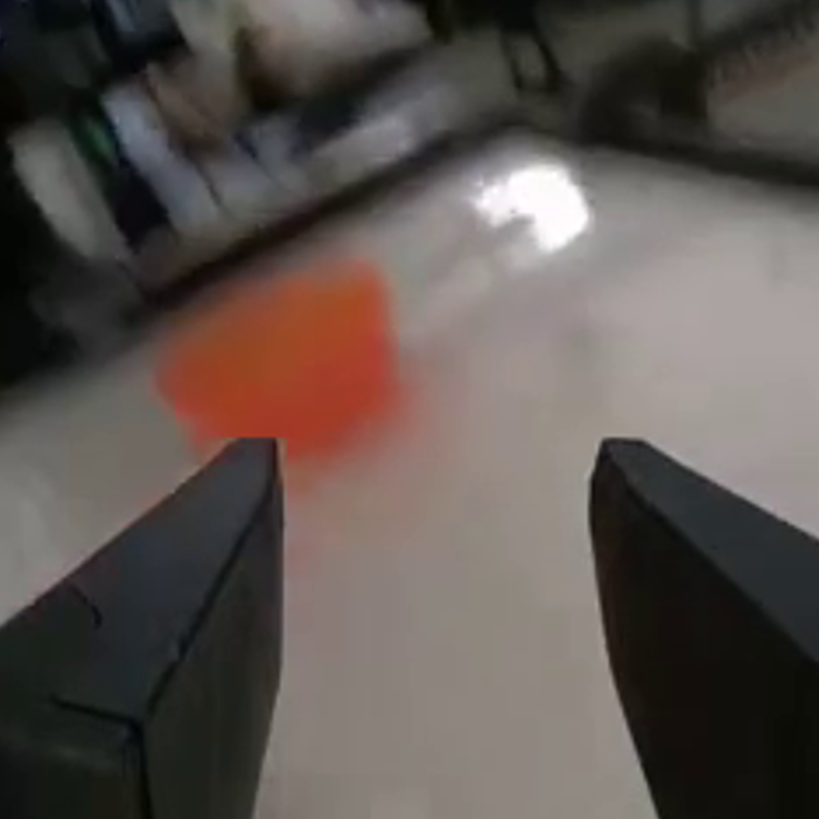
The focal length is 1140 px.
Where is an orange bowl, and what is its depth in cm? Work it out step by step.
Location: (281, 365)
Endpoints: (174, 412), (396, 338)
Apparent size = sqrt((396 - 174)^2 + (412 - 338)^2) = 234 px
Physical size ≈ 11.8 cm
Depth = focal length * physical size / apparent size = 1140 * 11.8 / 234 = 57.5 cm
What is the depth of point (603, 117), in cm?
71.3
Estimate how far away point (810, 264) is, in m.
0.476
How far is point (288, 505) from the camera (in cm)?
47.8
